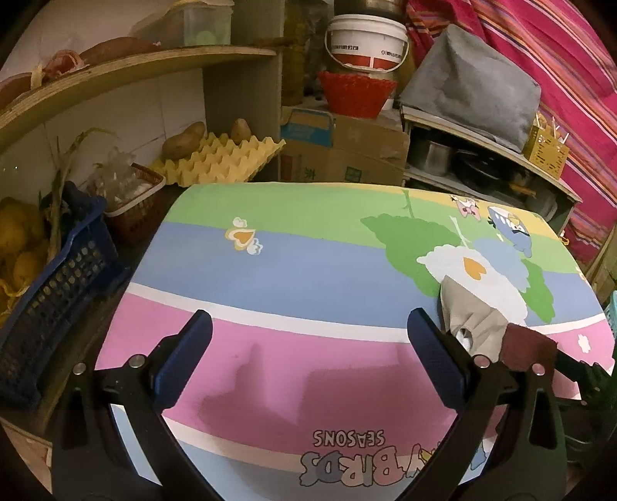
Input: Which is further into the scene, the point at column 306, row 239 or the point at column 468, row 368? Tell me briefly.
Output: Probably the point at column 306, row 239.
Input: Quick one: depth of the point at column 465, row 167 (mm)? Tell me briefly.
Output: Somewhere near 663 mm.
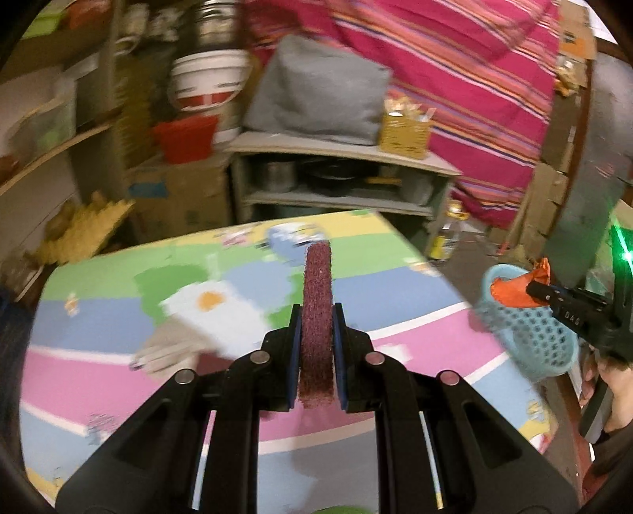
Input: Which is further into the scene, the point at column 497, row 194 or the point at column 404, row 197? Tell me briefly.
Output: Probably the point at column 497, row 194.
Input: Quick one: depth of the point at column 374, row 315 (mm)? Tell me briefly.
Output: Somewhere near 299 mm.
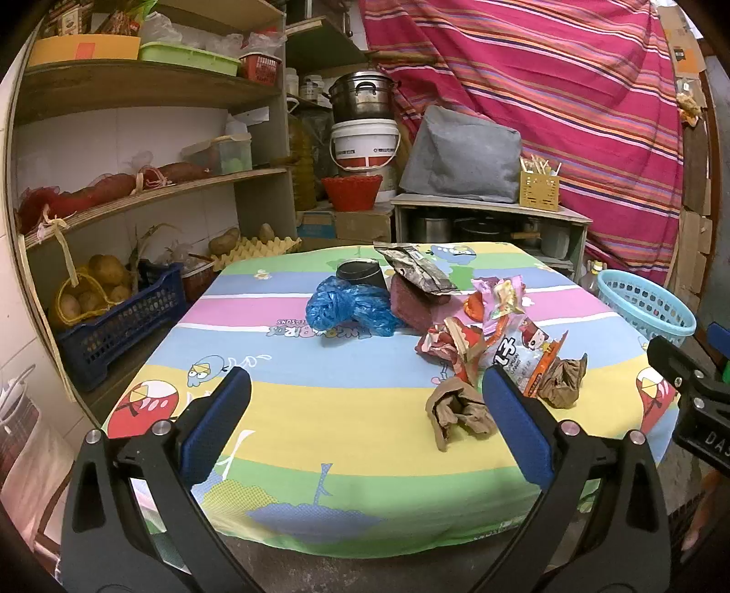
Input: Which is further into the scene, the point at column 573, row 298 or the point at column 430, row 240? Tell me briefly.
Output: Probably the point at column 430, row 240.
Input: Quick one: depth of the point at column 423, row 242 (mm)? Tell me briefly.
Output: Somewhere near 1102 mm.
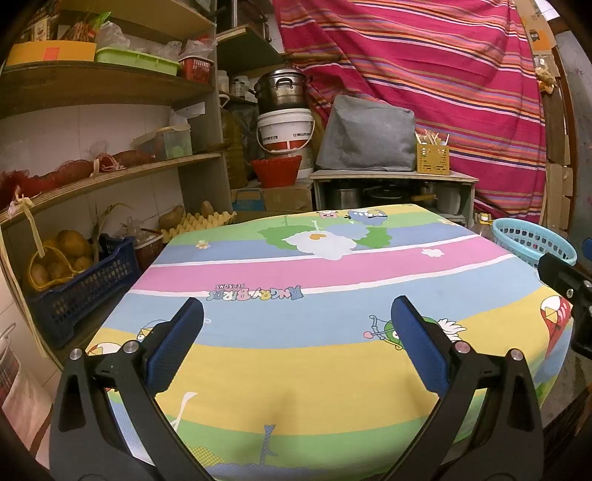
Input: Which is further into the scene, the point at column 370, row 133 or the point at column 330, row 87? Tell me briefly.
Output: Probably the point at column 330, row 87.
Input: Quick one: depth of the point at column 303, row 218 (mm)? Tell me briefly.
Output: Somewhere near 580 mm.
